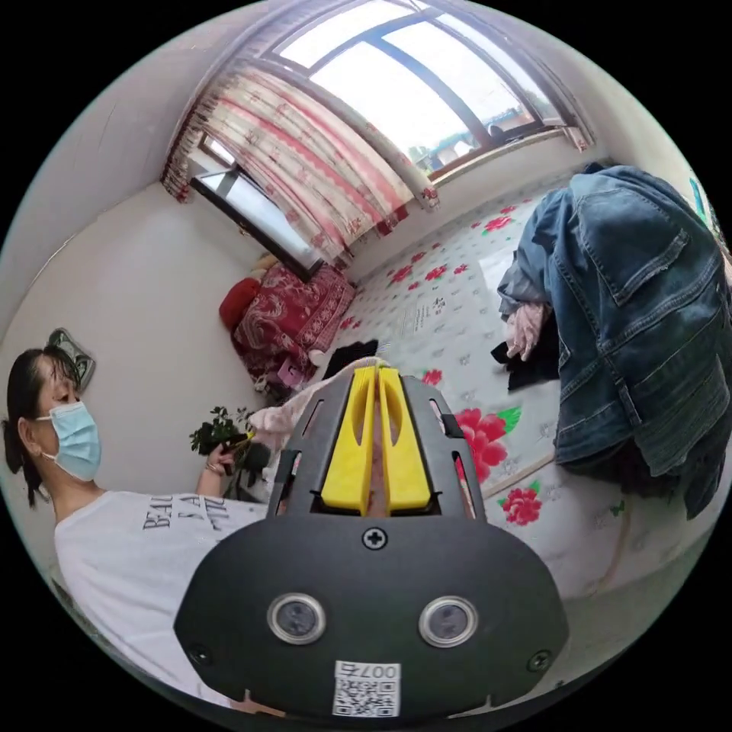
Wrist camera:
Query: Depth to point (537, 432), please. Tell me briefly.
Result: 0.37 m from the camera.
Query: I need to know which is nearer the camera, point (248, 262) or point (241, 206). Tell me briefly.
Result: Looks like point (241, 206).
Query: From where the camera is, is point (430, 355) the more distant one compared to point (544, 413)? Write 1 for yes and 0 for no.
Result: 1
